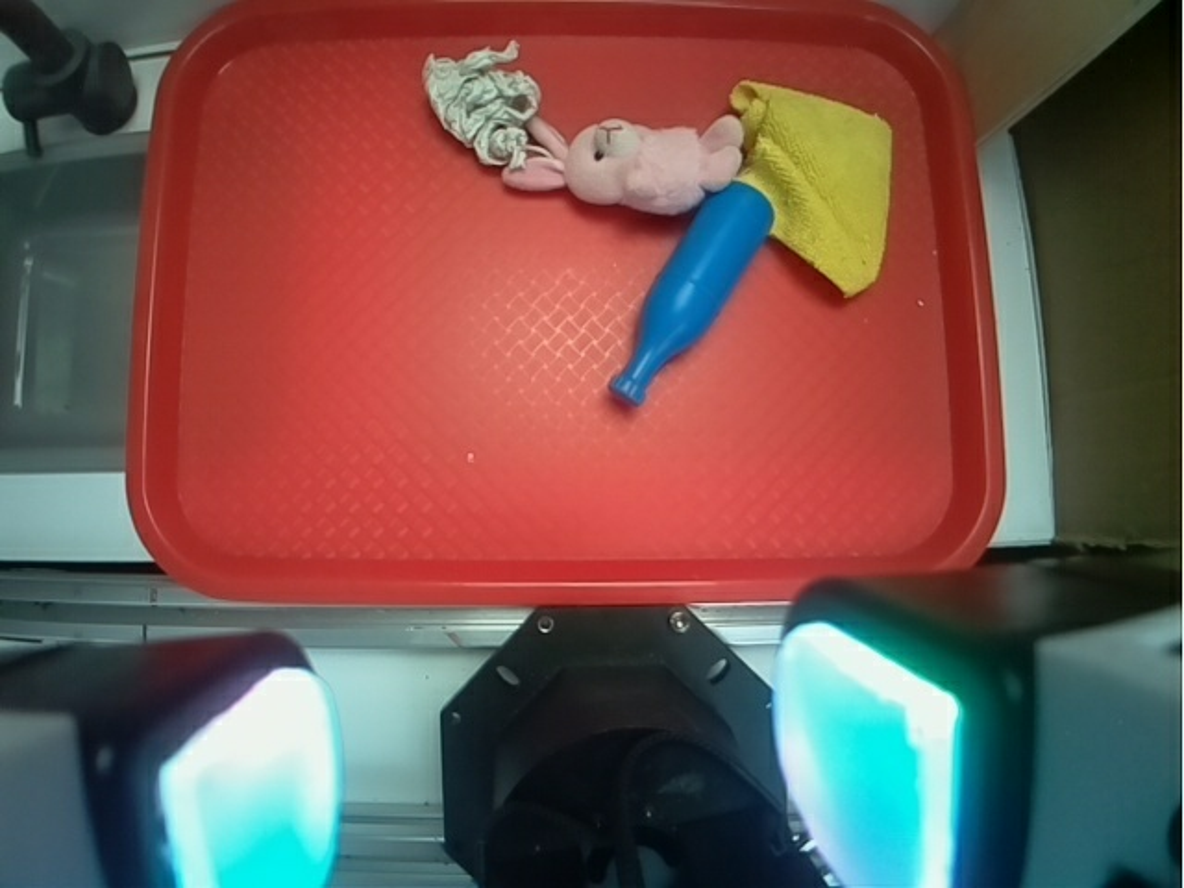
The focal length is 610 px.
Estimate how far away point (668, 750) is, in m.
0.193
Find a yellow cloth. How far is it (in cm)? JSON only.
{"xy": [822, 174], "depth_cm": 26.8}
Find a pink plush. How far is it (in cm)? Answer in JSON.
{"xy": [637, 163], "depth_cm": 25.7}
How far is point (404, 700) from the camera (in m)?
0.273
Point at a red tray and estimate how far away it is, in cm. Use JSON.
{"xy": [369, 483], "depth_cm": 27.5}
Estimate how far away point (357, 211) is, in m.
0.281
